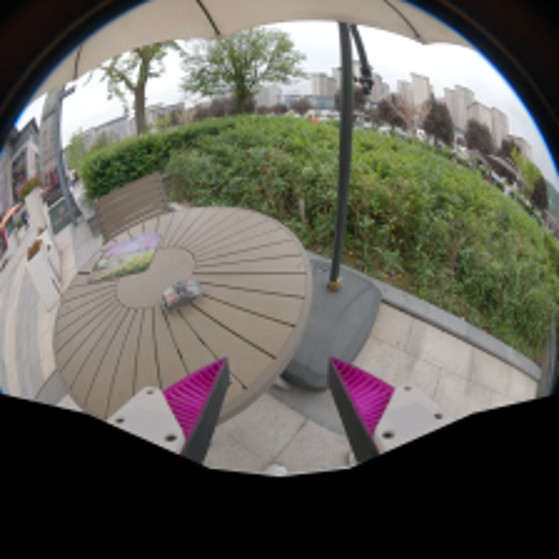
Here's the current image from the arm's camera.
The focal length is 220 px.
farther of the surface at (140,148) and the surface at (285,300):
the surface at (140,148)
pixel of the round slatted wooden table:
(225,338)
the surface at (255,275)-the surface at (111,388) closer to camera:
the surface at (111,388)
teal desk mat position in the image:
not in this picture
